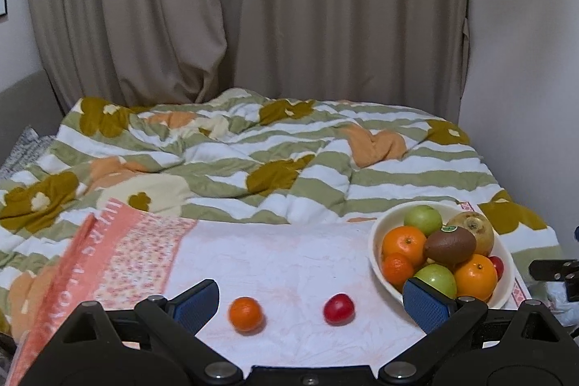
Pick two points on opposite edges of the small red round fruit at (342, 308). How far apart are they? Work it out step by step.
True span ≈ 3.6 cm
Edge pixels: (322, 314), (355, 306)
Span in the image = √((355 − 322)² + (314 − 306)²) = 34 px
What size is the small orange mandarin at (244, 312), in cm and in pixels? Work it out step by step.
True span ≈ 3.7 cm
Edge pixels: (237, 298), (253, 330)
Span in the image = √((253 − 237)² + (330 − 298)²) = 36 px
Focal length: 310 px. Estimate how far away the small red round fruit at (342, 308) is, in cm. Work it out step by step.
Distance from the camera = focal length × true span / span in the image = 310 × 3.6 / 34 = 32.8 cm
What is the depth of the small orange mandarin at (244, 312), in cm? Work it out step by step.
Distance from the camera = focal length × true span / span in the image = 310 × 3.7 / 36 = 31.9 cm
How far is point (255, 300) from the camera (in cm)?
31.1
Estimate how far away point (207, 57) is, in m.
1.112
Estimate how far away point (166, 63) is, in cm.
115.6
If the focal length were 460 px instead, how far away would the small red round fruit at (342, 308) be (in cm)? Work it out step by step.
Distance from the camera = focal length × true span / span in the image = 460 × 3.6 / 34 = 48.7 cm
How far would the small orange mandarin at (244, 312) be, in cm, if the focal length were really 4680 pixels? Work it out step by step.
Distance from the camera = focal length × true span / span in the image = 4680 × 3.7 / 36 = 481.0 cm
